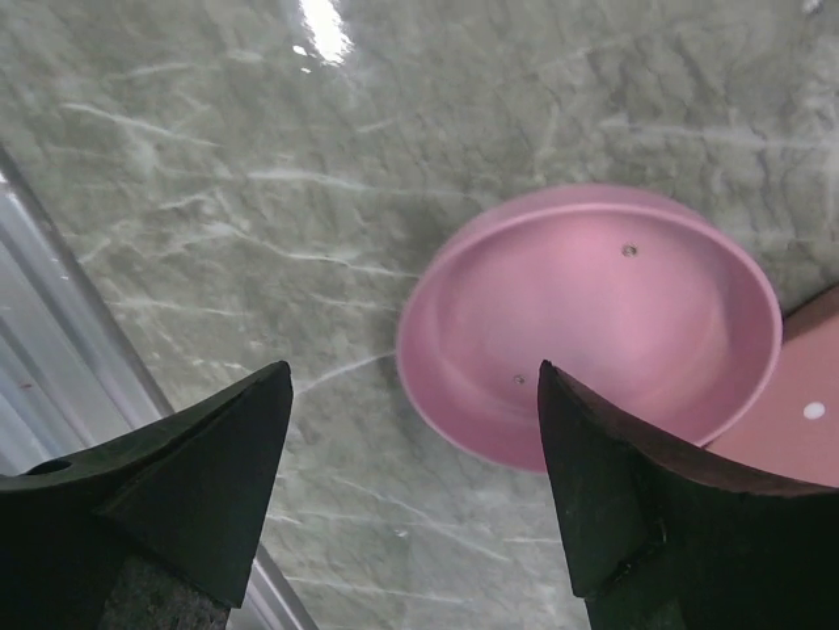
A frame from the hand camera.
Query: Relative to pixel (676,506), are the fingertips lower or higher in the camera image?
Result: Higher
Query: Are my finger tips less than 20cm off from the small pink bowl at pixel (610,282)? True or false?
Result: True
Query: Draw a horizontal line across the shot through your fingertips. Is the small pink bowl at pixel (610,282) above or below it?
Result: Above
